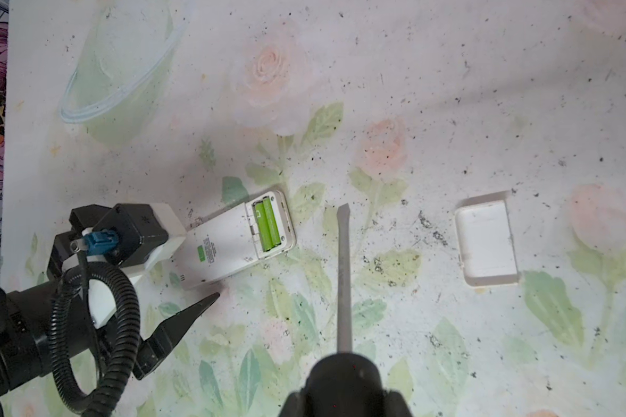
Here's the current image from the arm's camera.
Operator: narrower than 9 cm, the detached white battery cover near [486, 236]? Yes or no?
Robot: Yes
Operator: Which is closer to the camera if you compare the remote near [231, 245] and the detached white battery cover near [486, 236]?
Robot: detached white battery cover
